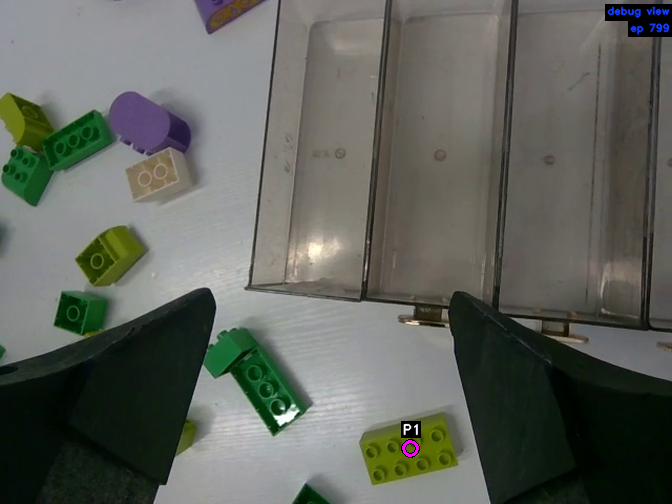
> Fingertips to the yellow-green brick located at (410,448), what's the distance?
7.7 in.
